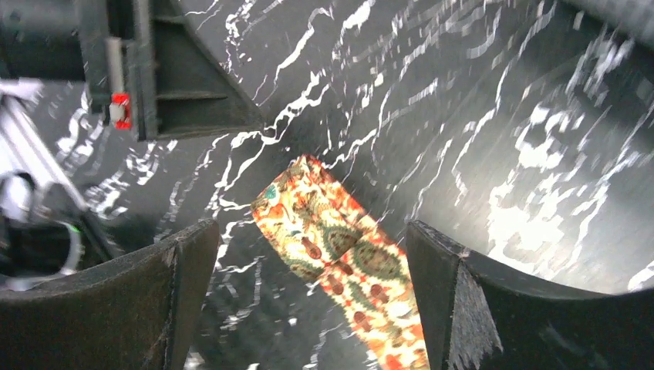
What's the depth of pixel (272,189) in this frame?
The camera is 25.4 cm from pixel (272,189).
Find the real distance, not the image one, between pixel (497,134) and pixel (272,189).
roughly 17.2 cm
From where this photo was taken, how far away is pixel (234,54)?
35.3 cm or so.
